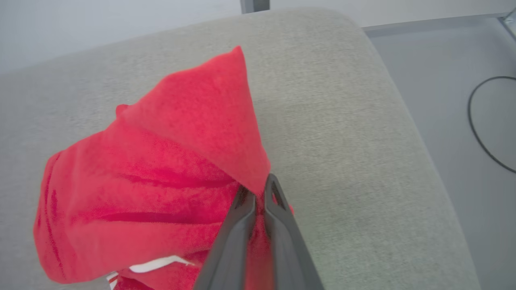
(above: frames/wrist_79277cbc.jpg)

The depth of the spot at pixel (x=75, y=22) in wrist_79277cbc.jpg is 39.4 centimeters.
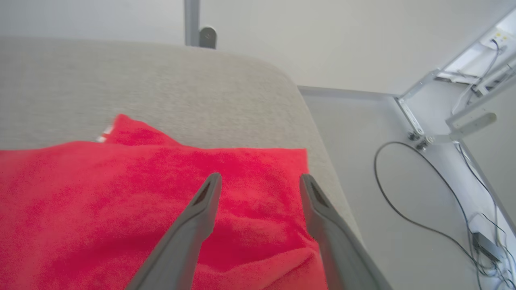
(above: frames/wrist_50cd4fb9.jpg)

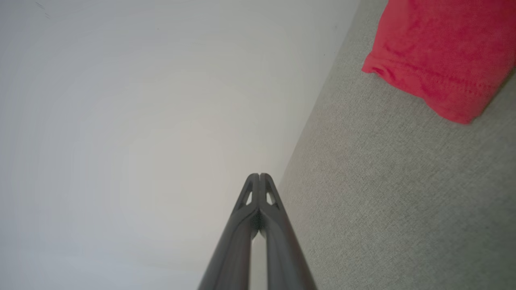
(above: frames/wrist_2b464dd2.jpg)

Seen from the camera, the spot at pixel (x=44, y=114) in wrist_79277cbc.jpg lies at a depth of 24.7 centimeters.
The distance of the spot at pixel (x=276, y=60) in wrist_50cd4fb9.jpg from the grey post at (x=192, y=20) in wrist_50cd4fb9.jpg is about 24.7 centimeters.
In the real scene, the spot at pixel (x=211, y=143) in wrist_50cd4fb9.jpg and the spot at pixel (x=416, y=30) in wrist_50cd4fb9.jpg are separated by 70.4 centimeters, point to point.
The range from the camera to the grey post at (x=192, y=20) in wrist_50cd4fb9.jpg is 39.2 centimeters.
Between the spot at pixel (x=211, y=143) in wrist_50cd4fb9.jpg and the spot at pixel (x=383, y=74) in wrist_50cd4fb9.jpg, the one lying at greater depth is the spot at pixel (x=383, y=74) in wrist_50cd4fb9.jpg.
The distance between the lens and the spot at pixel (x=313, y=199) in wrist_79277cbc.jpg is 17.1 centimeters.
